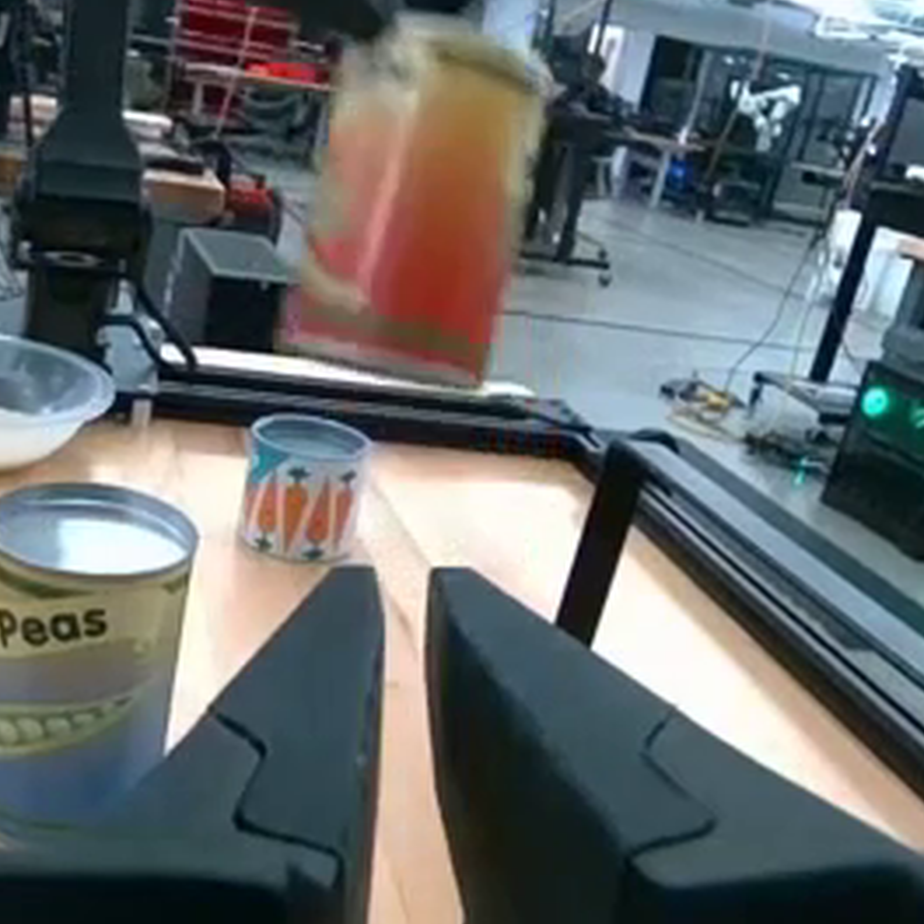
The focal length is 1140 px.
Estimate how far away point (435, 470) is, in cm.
75.4
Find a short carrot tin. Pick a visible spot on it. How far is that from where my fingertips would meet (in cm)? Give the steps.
Where the fingertips would meet: at (405, 629), depth ~ 10.9 cm
Short carrot tin: at (302, 484), depth ~ 56.8 cm
Ahead = object depth - fingertip depth = 56.8 - 10.9 = 45.9 cm
Right of the fingertips ~ -0.7 cm
Down from the fingertips ~ 0.6 cm
Straight-line distance = sqrt(ahead**2 + right**2 + down**2) = sqrt(45.9**2 + (-0.7)**2 + 0.6**2) = 45.9 cm
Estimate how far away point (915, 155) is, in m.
3.55
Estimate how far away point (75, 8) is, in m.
0.68
